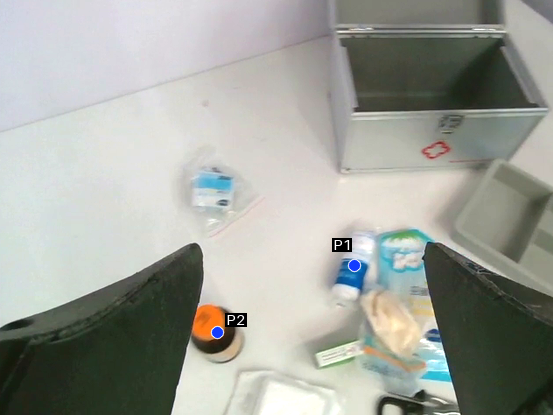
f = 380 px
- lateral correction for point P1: right
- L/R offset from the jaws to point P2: 3.4 inches left
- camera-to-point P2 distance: 12.9 inches
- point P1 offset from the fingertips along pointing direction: 5.6 inches
